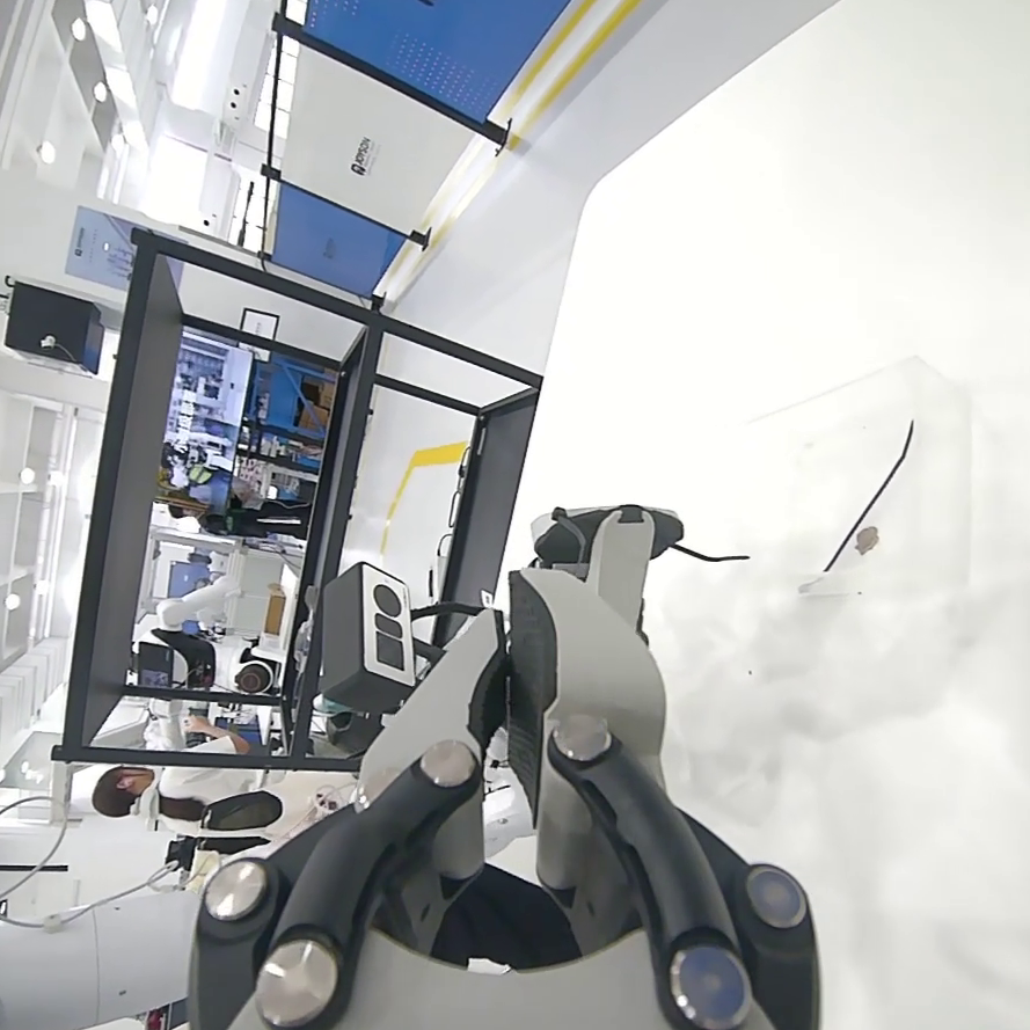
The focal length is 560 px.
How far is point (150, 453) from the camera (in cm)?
90.8
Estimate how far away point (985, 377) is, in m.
0.239
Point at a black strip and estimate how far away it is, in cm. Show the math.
Location: (287, 24)
Endpoints: (274, 19), (505, 140)
Size in the image = sqrt((505 - 274)^2 + (140 - 19)^2) = 261 px
Physical size: about 113.3 cm
Depth = focal length * physical size / size in the image = 560 * 113.3 / 261 = 243.1 cm
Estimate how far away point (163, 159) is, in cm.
402.1
